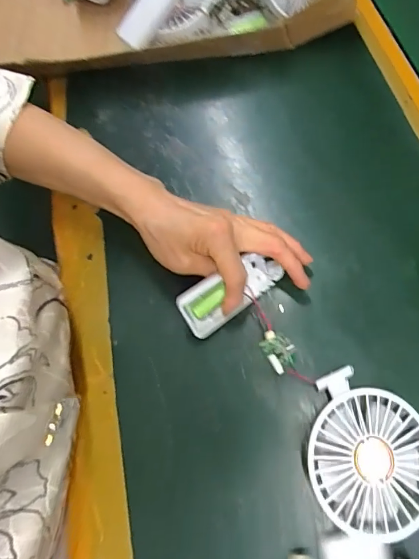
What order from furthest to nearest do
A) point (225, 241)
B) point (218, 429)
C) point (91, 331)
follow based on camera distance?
point (91, 331) → point (218, 429) → point (225, 241)

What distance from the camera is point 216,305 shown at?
35.7 centimetres

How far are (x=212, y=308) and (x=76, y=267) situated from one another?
0.14 m

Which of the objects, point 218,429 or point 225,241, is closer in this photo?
point 225,241

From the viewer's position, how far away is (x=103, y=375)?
375 mm

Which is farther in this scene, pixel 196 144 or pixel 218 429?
pixel 196 144

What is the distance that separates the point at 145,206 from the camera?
1.095ft

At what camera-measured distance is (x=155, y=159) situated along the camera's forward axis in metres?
0.44

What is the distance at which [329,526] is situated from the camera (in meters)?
0.31

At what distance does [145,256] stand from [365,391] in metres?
0.23

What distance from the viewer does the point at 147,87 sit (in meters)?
0.48

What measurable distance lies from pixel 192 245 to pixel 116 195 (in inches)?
3.01

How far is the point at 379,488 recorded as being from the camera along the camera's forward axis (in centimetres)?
27.8

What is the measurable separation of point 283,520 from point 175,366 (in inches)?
5.40

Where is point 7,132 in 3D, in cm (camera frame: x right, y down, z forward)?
(-16.0, -12.6, 35.4)

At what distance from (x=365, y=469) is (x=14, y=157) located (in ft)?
1.18

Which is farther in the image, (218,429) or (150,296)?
(150,296)

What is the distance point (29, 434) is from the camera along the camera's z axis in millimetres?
267

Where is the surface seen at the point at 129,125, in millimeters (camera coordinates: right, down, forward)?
(-87, -180, 460)

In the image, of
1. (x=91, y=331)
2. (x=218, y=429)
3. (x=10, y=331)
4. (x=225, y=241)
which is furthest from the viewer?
(x=91, y=331)

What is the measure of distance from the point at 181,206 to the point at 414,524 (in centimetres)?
27.2

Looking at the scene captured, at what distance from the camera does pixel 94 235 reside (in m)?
0.42

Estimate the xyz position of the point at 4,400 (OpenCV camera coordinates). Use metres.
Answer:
(-0.102, 0.058, 0.258)
